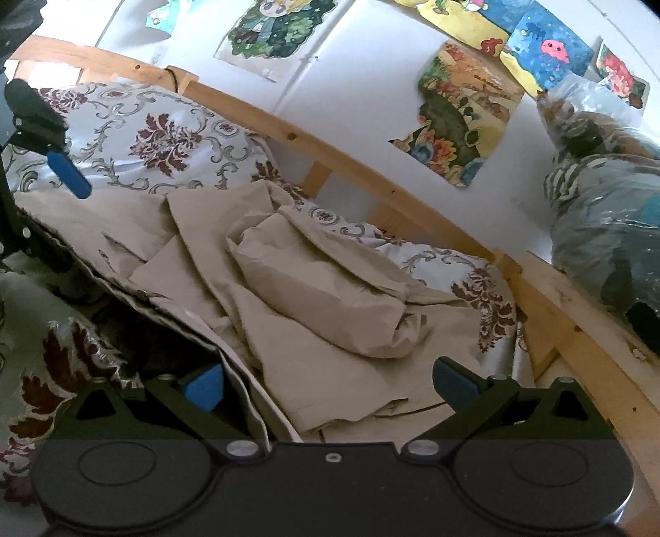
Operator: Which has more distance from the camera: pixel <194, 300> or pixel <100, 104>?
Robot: Pixel <100, 104>.
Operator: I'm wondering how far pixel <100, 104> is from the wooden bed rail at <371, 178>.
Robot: 641 mm.
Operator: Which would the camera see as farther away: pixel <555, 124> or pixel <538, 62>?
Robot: Pixel <538, 62>.
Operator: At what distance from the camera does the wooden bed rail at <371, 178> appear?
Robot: 707 mm.
